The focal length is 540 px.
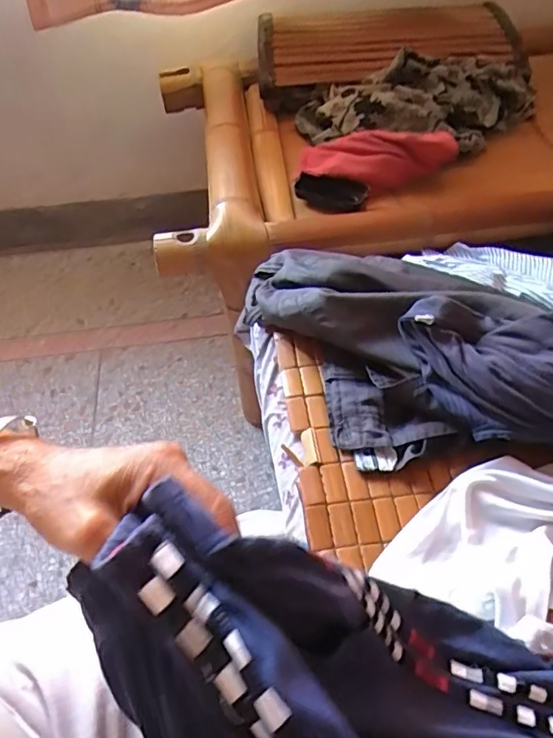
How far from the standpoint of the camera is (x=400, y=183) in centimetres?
83.0

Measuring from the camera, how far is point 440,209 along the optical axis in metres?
0.816

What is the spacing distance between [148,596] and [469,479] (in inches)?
14.66

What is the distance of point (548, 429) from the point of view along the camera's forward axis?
1.580 feet

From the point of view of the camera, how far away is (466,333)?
20.52 inches

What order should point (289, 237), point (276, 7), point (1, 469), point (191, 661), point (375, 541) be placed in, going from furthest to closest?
point (276, 7)
point (289, 237)
point (375, 541)
point (1, 469)
point (191, 661)

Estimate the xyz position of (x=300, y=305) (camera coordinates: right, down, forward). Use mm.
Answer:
(26, -69, 580)

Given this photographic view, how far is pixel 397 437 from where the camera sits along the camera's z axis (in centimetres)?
53.2

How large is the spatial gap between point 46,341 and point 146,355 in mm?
241

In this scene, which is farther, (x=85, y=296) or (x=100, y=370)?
(x=85, y=296)

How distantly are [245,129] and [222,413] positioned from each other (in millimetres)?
547

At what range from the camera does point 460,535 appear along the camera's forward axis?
0.491 metres

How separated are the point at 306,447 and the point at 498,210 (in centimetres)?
54.0

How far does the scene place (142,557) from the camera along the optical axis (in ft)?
0.740

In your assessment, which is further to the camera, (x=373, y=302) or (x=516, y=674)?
(x=373, y=302)

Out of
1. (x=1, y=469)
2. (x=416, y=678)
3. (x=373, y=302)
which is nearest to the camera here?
(x=1, y=469)

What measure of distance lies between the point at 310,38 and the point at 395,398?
92.8cm

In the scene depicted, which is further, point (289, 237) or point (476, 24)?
point (476, 24)

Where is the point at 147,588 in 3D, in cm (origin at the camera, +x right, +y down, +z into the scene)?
(-5.3, 9.0, 22.2)

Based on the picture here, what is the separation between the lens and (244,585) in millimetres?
246

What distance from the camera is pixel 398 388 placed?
1.759 ft

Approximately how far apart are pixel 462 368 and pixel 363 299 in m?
0.121

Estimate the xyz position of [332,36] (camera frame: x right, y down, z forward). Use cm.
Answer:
(11.7, -69.7, 113.4)
